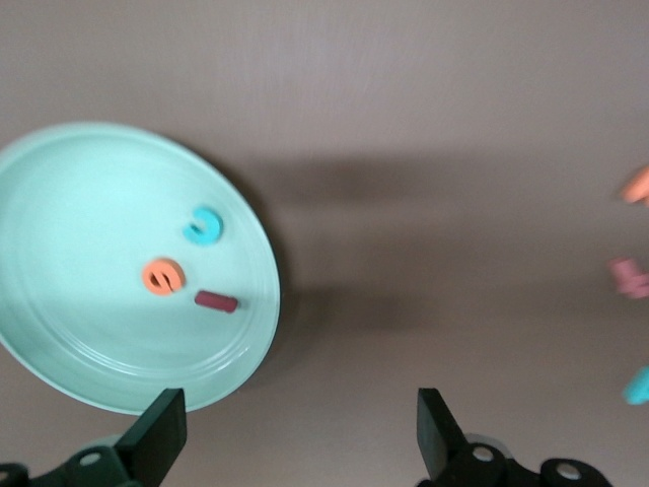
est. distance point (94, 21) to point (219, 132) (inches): 3.6
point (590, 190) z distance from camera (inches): 9.8
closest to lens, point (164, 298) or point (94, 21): point (94, 21)
